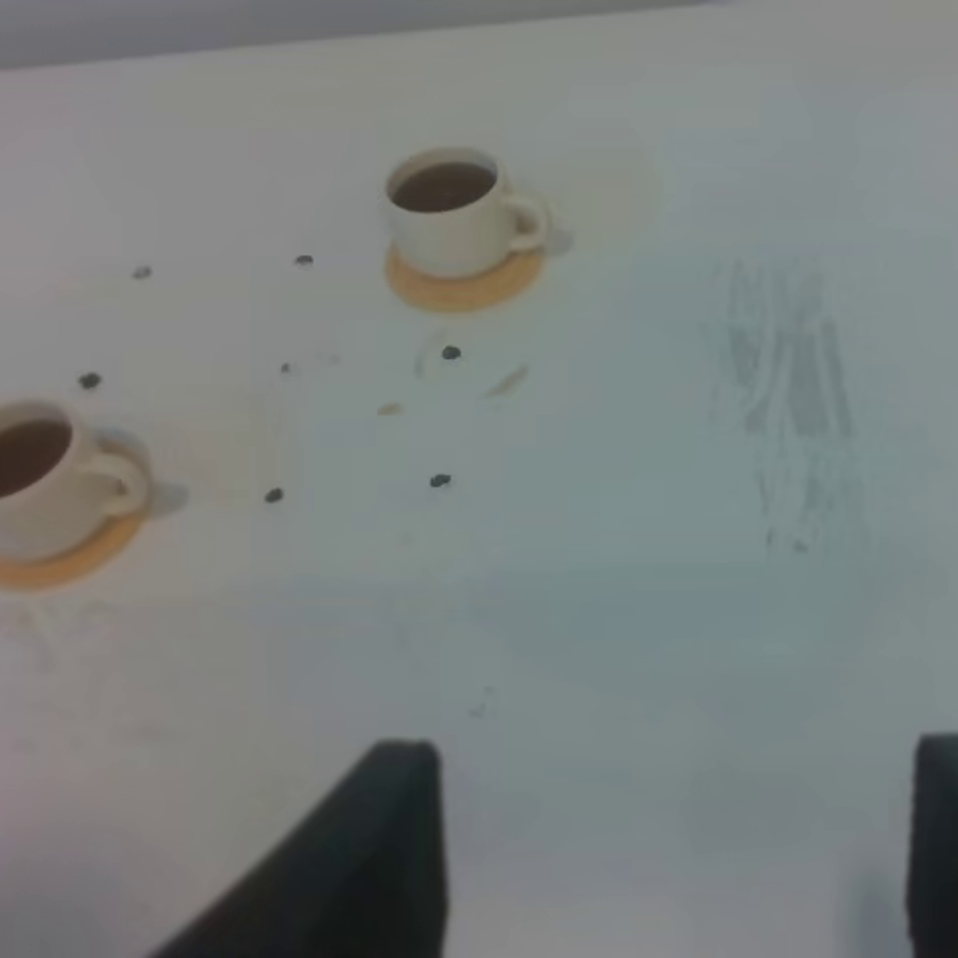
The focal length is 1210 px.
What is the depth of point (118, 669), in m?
0.433
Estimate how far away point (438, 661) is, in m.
0.423
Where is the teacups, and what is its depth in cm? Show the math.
Position in the image: (44, 481)
Endpoints: (72, 418), (72, 551)
Apparent span = 551 − 418 = 133 px
Real span ≈ 5.0 cm
Depth = focal length × real span ÷ apparent span = 1210 × 5.0 ÷ 133 = 45.5 cm
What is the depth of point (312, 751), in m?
0.405
